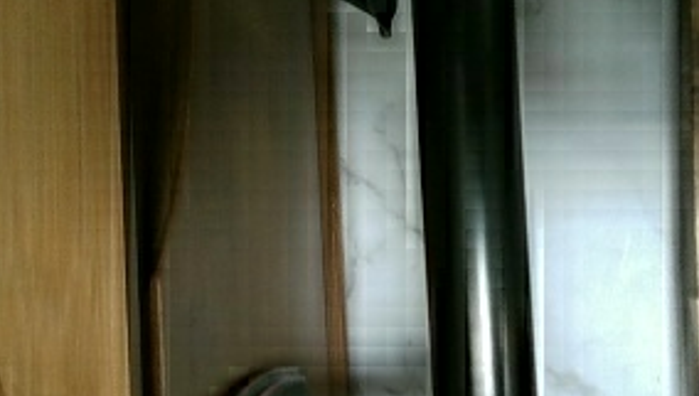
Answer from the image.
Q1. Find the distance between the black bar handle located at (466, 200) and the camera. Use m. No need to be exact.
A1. 0.15

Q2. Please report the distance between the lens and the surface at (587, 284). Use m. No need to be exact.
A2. 0.22

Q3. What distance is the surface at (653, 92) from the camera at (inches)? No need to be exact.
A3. 9

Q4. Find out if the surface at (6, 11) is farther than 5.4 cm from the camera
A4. yes

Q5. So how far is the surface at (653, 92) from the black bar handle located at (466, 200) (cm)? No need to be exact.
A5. 10

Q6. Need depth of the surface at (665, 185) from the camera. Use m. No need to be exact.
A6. 0.21

